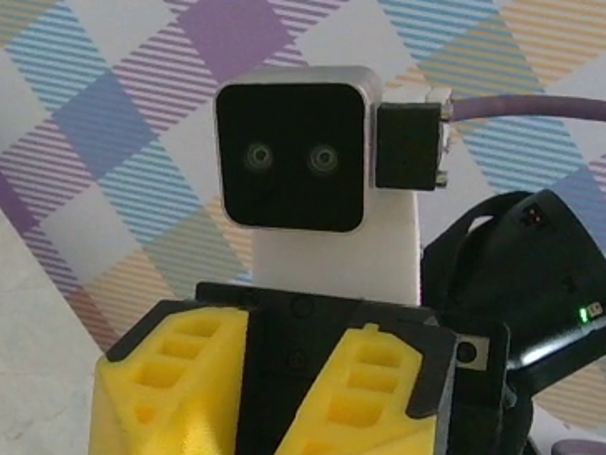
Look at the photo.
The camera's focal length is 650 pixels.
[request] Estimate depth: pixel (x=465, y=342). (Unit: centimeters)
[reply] 19.2 cm
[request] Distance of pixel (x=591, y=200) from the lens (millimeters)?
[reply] 680 mm
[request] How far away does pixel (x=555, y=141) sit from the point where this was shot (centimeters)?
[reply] 67.0 cm
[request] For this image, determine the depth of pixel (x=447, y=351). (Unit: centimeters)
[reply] 14.8 cm
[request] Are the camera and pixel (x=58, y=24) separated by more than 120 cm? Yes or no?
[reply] no
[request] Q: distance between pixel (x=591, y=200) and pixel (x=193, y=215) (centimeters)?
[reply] 41.0 cm
